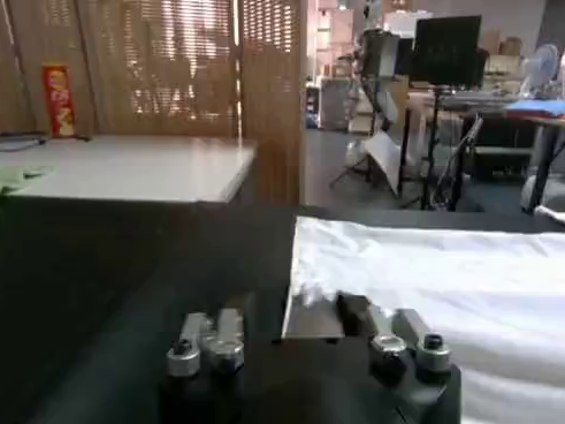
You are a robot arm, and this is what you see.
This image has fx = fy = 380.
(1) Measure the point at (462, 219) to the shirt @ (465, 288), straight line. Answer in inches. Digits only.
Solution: 7.5
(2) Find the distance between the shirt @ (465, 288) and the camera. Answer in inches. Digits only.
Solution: 14.2
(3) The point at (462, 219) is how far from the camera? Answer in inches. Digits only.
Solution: 20.6
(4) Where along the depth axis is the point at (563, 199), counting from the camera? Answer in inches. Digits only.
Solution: 96.0
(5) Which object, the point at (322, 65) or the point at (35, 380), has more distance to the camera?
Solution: point at (322, 65)
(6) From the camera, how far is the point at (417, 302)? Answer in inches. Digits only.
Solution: 13.3
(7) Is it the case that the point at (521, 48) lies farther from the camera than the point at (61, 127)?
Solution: yes
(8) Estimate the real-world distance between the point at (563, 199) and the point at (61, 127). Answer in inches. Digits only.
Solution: 110.1
